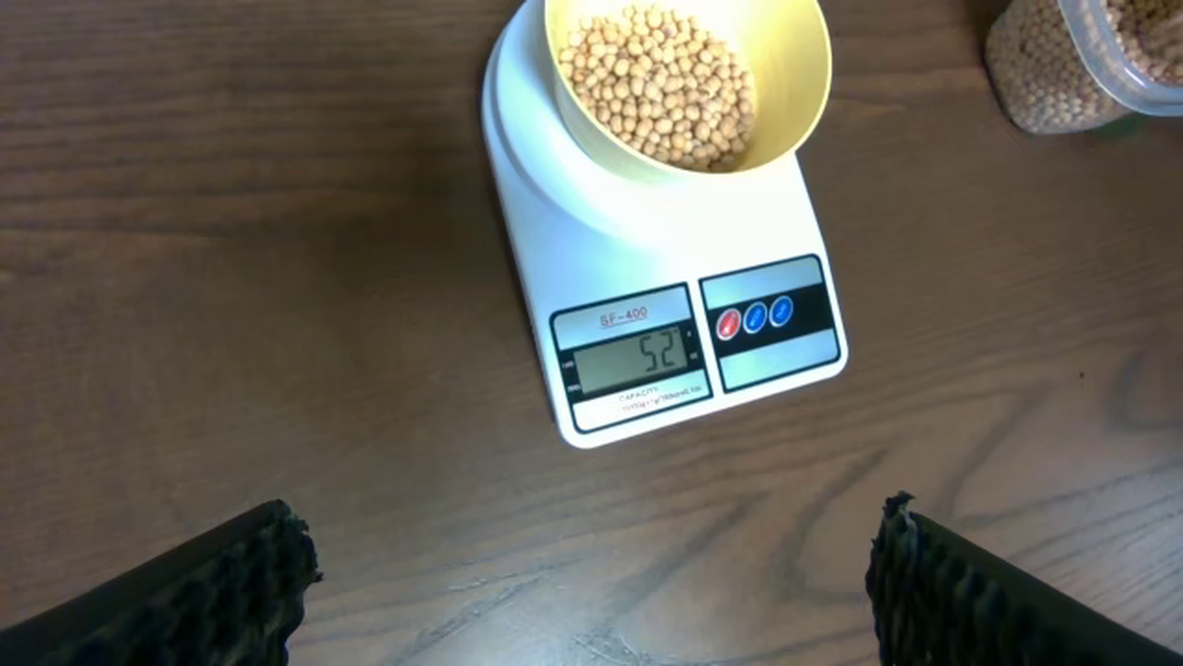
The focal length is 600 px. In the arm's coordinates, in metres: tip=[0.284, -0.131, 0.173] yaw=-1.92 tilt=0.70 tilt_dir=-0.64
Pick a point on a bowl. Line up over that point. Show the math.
Bowl: at (684, 84)
Spot straight below the gripper: (498, 493)
Error right in the picture ≈ 0.073 m
Error up in the picture ≈ 0.182 m
Picture right, in the arm's axes = (cos(yaw), sin(yaw)) = (cos(-1.92), sin(-1.92)) = (-0.342, -0.940)
Picture up, in the arm's axes = (-sin(yaw), cos(yaw)) = (0.940, -0.342)
Move = error right × picture right + error up × picture up = 0.073 × (-0.342, -0.940) + 0.182 × (0.940, -0.342) = (0.146, -0.131) m
Target = tip + move = (0.284, -0.131) + (0.146, -0.131) = (0.430, -0.262) m
Distance to move = √(0.146² + (-0.131)²) = 0.196 m
Already lined up (within 0.02 m)? 0.196 ≥ 0.02, so no
